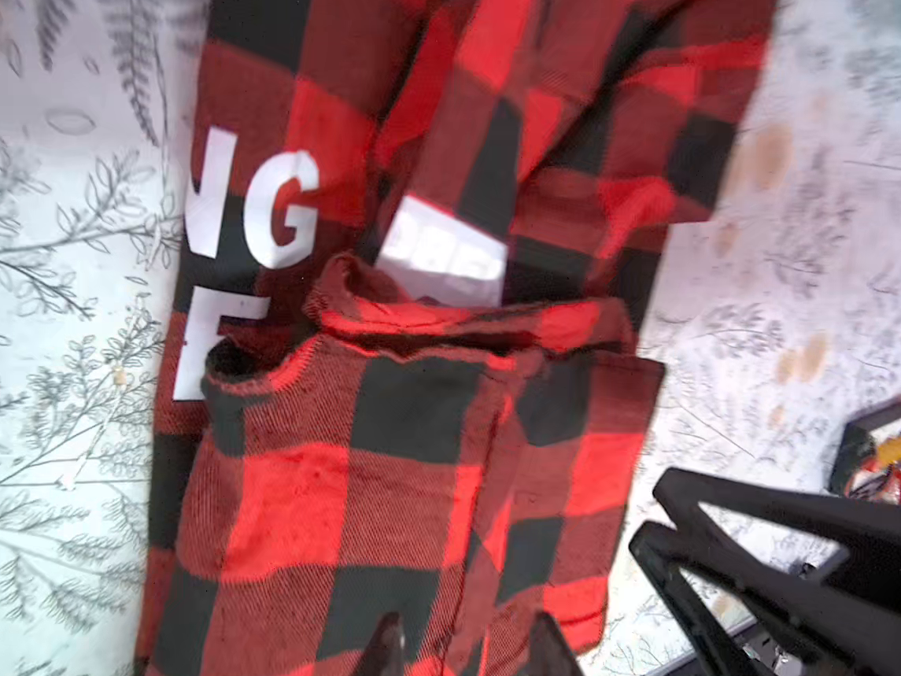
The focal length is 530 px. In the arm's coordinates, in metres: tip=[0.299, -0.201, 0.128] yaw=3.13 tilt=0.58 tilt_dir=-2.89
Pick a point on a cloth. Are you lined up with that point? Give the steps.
Cloth: at (415, 470)
Going straight down, the gripper lands at: (324, 427)
Gap right in the image ≈ 0.027 m
Gap up in the image ≈ -0.020 m
Image right, in the arm's axes = (cos(yaw), sin(yaw)) = (cos(3.13), sin(3.13)) = (-1.000, 0.012)
Image up, in the arm's axes = (-sin(yaw), cos(yaw)) = (-0.012, -1.000)
Move = gap right × image right + gap up × image up = 0.027 × (-1.000, 0.012) + (-0.020) × (-0.012, -1.000) = (-0.027, 0.020) m
Goal = tip + move = (0.299, -0.201) + (-0.027, 0.020) = (0.272, -0.181) m
Distance to move = √((-0.027)² + 0.020²) = 0.034 m
Lined up (within 0.02 m)? 0.034 ≥ 0.02, so no
